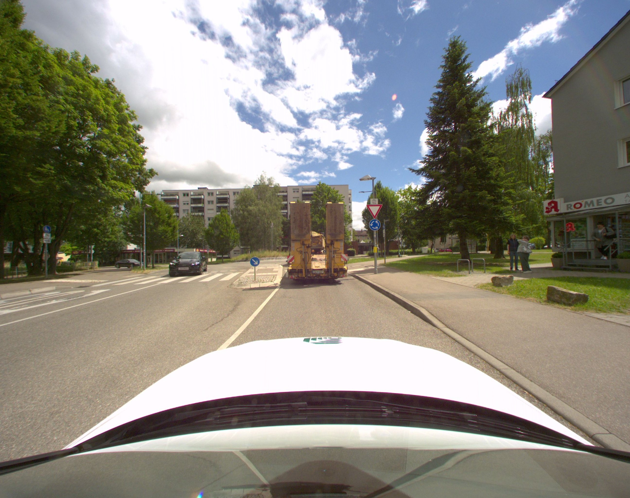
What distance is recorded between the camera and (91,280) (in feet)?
44.7

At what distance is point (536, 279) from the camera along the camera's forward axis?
27.2ft

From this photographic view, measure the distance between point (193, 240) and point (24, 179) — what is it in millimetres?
61073

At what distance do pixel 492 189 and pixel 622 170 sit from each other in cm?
515

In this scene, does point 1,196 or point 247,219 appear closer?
point 1,196

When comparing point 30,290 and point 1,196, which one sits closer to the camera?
point 30,290

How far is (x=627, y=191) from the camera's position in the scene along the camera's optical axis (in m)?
10.6

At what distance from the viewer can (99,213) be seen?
19032 millimetres

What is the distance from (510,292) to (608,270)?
23.5 ft

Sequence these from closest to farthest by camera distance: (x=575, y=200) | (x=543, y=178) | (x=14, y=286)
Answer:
(x=14, y=286) < (x=575, y=200) < (x=543, y=178)

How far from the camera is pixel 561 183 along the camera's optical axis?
1308 cm

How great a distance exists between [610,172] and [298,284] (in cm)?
1570

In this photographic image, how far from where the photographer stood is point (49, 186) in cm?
1291

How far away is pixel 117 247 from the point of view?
5048cm

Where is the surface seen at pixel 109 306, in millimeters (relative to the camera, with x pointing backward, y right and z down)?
(-6911, -6154, 1694)

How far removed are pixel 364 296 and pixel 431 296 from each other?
194 centimetres

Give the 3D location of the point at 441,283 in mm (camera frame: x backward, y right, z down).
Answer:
(-8611, 4445, 1307)

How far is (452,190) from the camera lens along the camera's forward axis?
53.6 ft

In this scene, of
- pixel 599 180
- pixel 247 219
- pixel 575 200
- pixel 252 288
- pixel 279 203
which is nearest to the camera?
pixel 252 288

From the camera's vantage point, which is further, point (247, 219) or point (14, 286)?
point (247, 219)

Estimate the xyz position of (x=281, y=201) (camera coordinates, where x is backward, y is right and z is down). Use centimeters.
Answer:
(-6264, -1017, -1195)

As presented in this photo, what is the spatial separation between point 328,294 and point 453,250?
3425 centimetres

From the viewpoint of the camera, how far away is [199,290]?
9.21m
